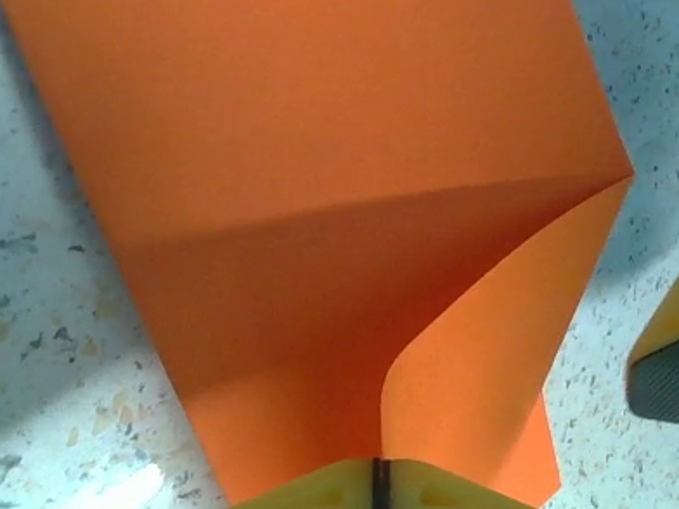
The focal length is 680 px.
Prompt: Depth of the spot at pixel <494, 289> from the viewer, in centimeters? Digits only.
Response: 14.0

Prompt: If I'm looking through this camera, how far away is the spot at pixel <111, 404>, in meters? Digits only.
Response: 0.118

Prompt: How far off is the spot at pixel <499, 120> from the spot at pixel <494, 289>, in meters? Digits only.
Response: 0.041

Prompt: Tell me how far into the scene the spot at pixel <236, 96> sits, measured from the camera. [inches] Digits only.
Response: 4.8

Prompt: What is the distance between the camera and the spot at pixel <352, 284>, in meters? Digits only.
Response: 0.136

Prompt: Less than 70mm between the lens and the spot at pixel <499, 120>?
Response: no

